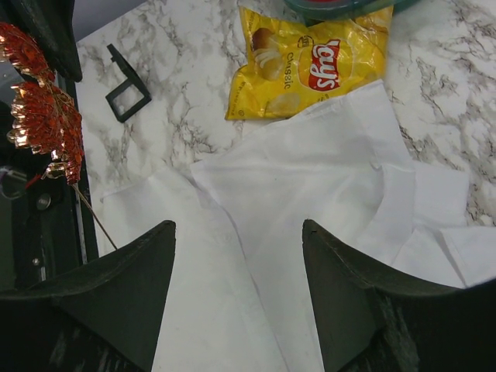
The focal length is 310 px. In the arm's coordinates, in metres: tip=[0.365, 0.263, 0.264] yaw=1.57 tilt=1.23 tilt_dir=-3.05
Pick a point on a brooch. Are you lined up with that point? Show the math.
Brooch: pixel (46, 112)
Where the gripper would land if it went straight down: (297, 269)
Offset right in the picture ≈ -0.025 m
Offset up in the picture ≈ 0.013 m
Picture right, in the arm's axes = (cos(yaw), sin(yaw)) = (cos(1.57), sin(1.57)) = (0.001, 1.000)
Picture up, in the arm's axes = (-sin(yaw), cos(yaw)) = (-1.000, 0.001)
Move = offset right * picture right + offset up * picture up = -0.025 * (0.001, 1.000) + 0.013 * (-1.000, 0.001) = (-0.013, -0.025) m
Target = tip + move = (0.365, 0.263) + (-0.013, -0.025) = (0.352, 0.238) m
Length of the move = sqrt((-0.013)^2 + (-0.025)^2) = 0.028 m
Lined up (within 0.02 m)? 0.028 >= 0.02, so no
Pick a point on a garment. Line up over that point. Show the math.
Garment: pixel (310, 194)
Where the gripper would land if it went straight down: (297, 269)
Offset right in the picture ≈ 0.023 m
Offset up in the picture ≈ 0.092 m
Picture right, in the arm's axes = (cos(yaw), sin(yaw)) = (cos(1.57), sin(1.57)) = (0.001, 1.000)
Picture up, in the arm's axes = (-sin(yaw), cos(yaw)) = (-1.000, 0.001)
Move = offset right * picture right + offset up * picture up = 0.023 * (0.001, 1.000) + 0.092 * (-1.000, 0.001) = (-0.092, 0.023) m
Target = tip + move = (0.365, 0.263) + (-0.092, 0.023) = (0.273, 0.286) m
Length of the move = sqrt((-0.092)^2 + 0.023^2) = 0.095 m
Lined up before moving (within 0.02 m)? 0.095 >= 0.02, so no
